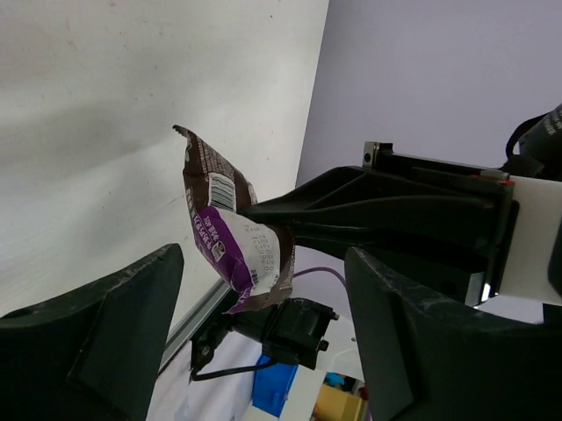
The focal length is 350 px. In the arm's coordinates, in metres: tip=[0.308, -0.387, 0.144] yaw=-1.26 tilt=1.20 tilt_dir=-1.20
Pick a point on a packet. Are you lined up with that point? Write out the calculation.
Packet: at (230, 237)
Going straight down, the gripper lands at: (51, 183)
Error right in the image ≈ 0.008 m
Error up in the image ≈ -0.008 m
Image right, in the arm's axes = (cos(yaw), sin(yaw)) = (cos(-1.26), sin(-1.26)) = (0.306, -0.952)
Image up, in the arm's axes = (-sin(yaw), cos(yaw)) = (0.952, 0.306)
Move = error right × image right + error up × image up = 0.008 × (0.306, -0.952) + (-0.008) × (0.952, 0.306) = (-0.005, -0.010) m
Goal = tip + move = (0.308, -0.387) + (-0.005, -0.010) = (0.303, -0.397) m
Distance to move = √((-0.005)² + (-0.010)²) = 0.011 m
Lined up (within 0.02 m)? 0.011 < 0.02, so yes
